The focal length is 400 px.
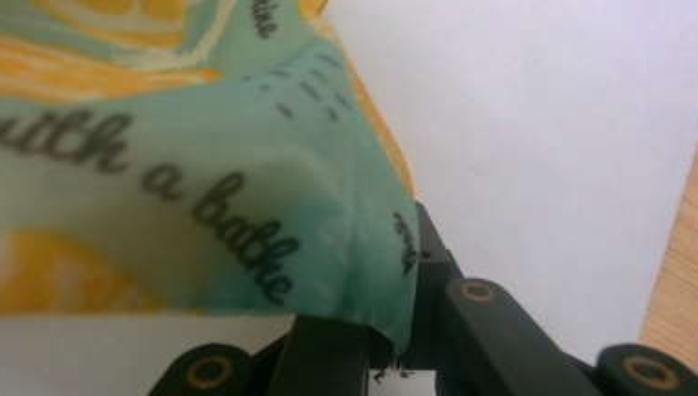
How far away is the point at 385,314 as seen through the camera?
0.072m

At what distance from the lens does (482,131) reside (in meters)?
0.158

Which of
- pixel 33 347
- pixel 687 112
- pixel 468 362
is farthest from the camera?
pixel 687 112

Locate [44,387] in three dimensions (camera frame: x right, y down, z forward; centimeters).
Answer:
(-10.1, 6.3, 13.1)

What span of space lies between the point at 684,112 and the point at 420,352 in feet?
0.535

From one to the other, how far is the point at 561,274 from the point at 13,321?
194 millimetres

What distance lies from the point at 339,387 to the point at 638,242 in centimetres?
14.4

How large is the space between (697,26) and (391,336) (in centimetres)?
20.5

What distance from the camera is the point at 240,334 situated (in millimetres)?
127

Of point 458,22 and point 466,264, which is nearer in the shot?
point 466,264

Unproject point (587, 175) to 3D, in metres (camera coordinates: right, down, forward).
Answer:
(0.093, -0.009, 0.155)

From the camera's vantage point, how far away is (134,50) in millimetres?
141

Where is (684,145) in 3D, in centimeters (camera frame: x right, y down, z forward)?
(13.5, -2.1, 15.9)

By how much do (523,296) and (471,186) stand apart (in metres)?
0.044

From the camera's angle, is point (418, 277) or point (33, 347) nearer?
point (418, 277)

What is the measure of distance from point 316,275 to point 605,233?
0.134 m

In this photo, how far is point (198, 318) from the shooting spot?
0.138 metres

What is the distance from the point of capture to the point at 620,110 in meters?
0.163

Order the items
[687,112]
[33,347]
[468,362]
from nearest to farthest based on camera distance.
[468,362]
[33,347]
[687,112]

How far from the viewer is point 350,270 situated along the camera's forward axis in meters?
0.064

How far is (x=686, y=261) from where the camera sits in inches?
6.26

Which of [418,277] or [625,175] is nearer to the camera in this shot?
[418,277]

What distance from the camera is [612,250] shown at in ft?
0.480
